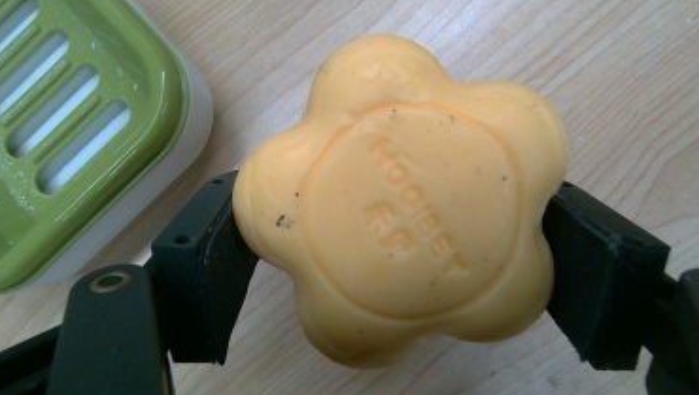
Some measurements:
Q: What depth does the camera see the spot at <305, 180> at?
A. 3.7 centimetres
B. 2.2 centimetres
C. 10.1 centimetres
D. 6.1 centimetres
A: D
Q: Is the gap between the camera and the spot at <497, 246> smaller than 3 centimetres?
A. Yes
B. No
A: B
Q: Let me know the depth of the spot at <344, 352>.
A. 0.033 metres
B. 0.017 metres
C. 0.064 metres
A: C
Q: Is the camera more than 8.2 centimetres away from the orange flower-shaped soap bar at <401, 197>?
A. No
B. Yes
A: A
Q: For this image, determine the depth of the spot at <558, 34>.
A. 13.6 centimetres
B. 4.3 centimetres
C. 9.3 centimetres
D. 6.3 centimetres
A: A
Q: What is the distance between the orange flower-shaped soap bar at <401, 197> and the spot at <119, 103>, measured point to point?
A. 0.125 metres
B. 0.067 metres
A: A
